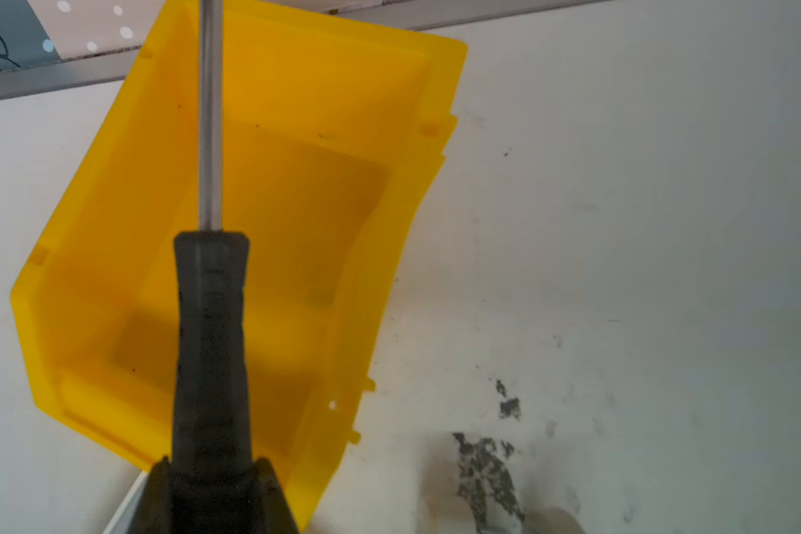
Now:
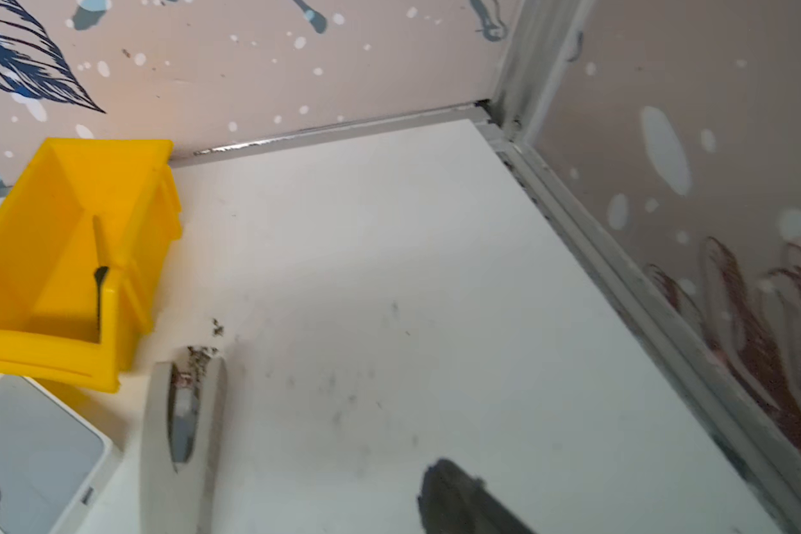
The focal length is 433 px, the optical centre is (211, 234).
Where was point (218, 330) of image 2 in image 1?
[509, 406]
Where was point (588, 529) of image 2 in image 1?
out of view
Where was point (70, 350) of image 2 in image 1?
hidden
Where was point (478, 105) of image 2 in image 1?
out of view
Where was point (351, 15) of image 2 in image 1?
out of view
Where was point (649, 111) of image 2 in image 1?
out of view
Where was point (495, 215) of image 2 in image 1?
out of view
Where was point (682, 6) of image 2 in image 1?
out of view
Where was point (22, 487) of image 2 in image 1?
out of view
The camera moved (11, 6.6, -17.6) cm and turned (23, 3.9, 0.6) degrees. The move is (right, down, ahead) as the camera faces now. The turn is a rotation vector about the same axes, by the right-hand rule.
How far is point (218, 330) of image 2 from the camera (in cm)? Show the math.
Match in image 1: (509, 406)
Lens distortion: small, but non-square pixels can throw off triangulation
Estimated depth ≈ 32.4 cm
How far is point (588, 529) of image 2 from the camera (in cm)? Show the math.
Match in image 1: out of view, so can't triangulate
Estimated depth ≈ 22.0 cm
